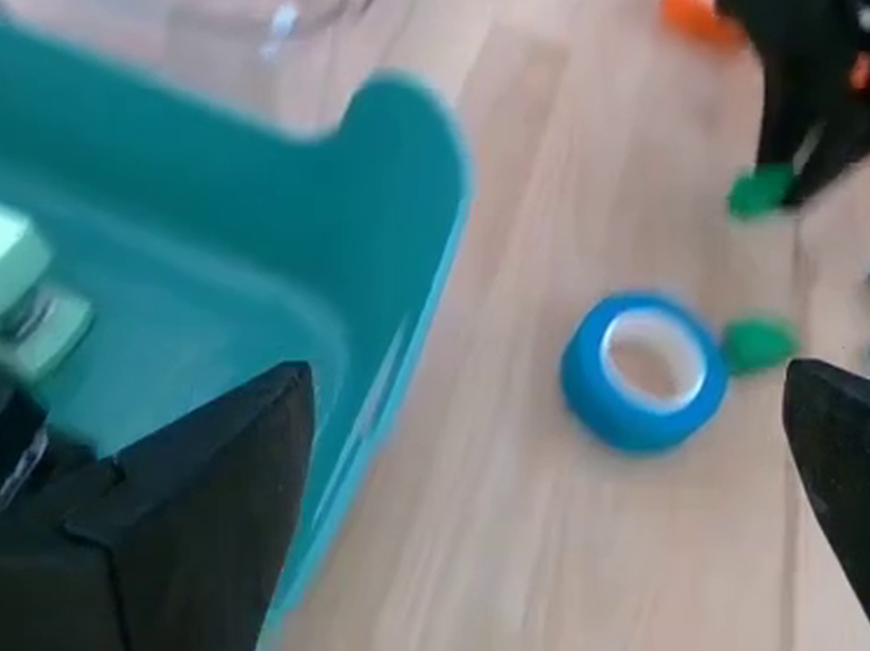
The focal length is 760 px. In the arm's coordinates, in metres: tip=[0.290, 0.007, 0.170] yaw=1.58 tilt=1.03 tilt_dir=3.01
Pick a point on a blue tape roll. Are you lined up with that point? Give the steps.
Blue tape roll: at (643, 421)
Going straight down, the gripper lands at: (382, 632)
Gap right in the picture: about 0.087 m
Gap up in the picture: about 0.070 m
Picture right, in the arm's axes = (cos(yaw), sin(yaw)) = (cos(1.58), sin(1.58)) = (-0.009, 1.000)
Picture up, in the arm's axes = (-sin(yaw), cos(yaw)) = (-1.000, -0.009)
Move = gap right * picture right + gap up * picture up = 0.087 * (-0.009, 1.000) + 0.070 * (-1.000, -0.009) = (-0.071, 0.086) m
Goal = tip + move = (0.290, 0.007) + (-0.071, 0.086) = (0.219, 0.093) m
Distance to move = sqrt((-0.071)^2 + 0.086^2) = 0.112 m
Lined up (within 0.02 m)? 0.112 >= 0.02, so no
